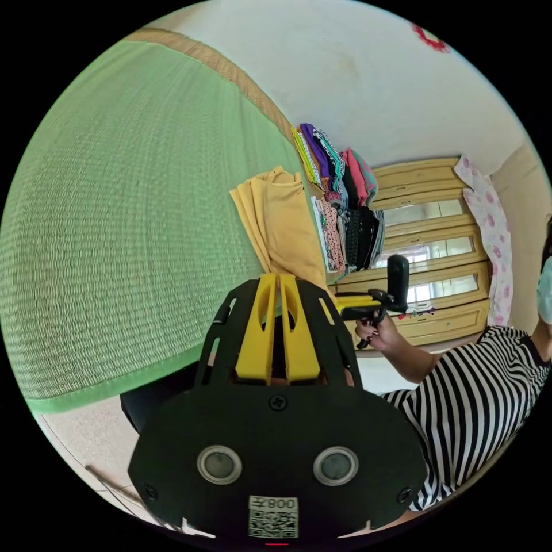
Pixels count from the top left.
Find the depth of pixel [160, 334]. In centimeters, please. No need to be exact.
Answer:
Around 11 cm.
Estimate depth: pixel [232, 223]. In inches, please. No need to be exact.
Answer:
Around 8 in.
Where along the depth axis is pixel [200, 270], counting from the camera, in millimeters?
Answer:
Around 156 mm.
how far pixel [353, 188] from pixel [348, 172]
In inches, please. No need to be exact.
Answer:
Around 4 in.
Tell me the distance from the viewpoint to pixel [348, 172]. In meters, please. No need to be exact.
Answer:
Around 0.79 m.
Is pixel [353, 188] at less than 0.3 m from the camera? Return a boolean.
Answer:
False
